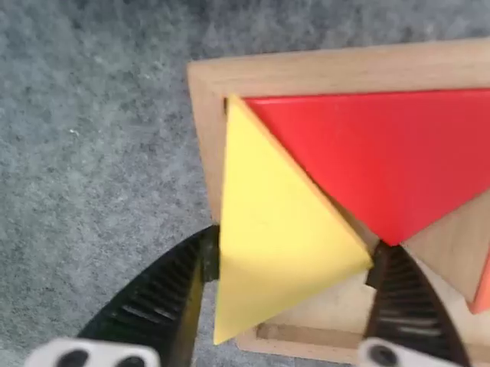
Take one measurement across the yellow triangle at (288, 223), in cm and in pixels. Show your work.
Actual size ≈ 4.3 cm
Opposite edges: (221, 219), (351, 227)
Size in pixels = √((351 - 221)² + (227 - 219)²) = 130 px
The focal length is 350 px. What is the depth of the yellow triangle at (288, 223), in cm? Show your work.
Distance from the camera = focal length · actual size / size in pixels = 350 · 4.3 / 130 = 11.6 cm
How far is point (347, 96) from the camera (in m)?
0.095
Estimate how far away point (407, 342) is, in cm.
7.8
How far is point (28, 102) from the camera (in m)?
0.122
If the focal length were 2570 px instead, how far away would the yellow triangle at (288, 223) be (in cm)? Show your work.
Distance from the camera = focal length · actual size / size in pixels = 2570 · 4.3 / 130 = 85.0 cm
